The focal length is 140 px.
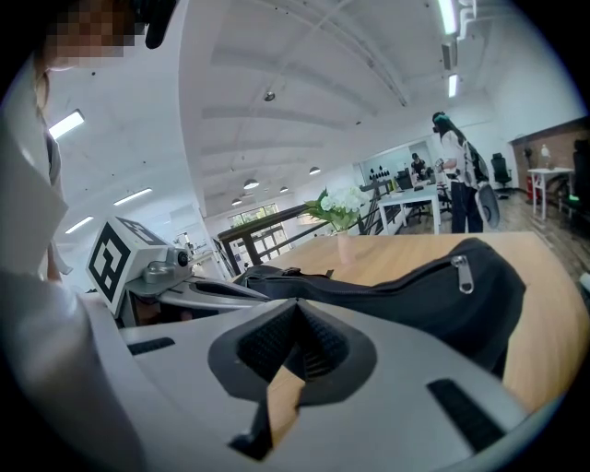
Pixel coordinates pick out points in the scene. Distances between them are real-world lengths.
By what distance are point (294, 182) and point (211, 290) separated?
20.709 feet

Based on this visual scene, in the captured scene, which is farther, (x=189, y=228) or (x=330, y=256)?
(x=189, y=228)

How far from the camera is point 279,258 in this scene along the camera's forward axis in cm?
81.1

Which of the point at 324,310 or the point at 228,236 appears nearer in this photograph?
the point at 324,310

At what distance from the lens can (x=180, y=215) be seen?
3852mm

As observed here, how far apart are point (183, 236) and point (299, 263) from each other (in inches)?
194.63

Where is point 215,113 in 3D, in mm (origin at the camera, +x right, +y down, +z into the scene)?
(-1765, -2562, 2215)

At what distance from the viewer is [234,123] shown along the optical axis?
2.760 metres

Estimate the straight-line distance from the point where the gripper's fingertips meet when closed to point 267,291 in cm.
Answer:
12.8

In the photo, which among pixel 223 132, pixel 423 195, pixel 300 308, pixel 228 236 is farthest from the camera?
pixel 223 132

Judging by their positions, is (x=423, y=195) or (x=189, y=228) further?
(x=189, y=228)

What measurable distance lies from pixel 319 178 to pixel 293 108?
126.80 inches

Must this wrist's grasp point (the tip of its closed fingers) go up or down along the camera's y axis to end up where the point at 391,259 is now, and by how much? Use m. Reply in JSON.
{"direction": "down", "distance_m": 0.043}

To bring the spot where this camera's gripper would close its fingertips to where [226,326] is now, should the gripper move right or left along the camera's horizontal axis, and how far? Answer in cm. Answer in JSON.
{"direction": "left", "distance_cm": 2.9}

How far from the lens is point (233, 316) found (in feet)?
0.228

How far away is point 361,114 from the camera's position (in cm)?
354.8

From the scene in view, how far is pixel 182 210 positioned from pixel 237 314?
5.454m

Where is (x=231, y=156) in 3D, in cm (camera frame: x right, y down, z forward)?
(-209.7, -244.7, 395.1)

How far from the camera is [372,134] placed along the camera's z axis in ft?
13.674

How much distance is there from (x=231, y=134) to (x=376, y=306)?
4.446m

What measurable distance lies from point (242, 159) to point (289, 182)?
90.59 inches

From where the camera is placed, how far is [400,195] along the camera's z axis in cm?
181.1

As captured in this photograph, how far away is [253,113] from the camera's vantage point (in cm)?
268.8

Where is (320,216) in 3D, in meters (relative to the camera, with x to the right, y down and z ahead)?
(0.087, -0.056, 0.500)

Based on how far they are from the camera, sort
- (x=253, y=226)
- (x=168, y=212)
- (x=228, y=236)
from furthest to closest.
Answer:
(x=168, y=212) → (x=253, y=226) → (x=228, y=236)

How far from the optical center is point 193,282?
0.128 meters

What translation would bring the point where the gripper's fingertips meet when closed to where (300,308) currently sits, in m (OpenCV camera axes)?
(0.010, 0.005, -0.009)
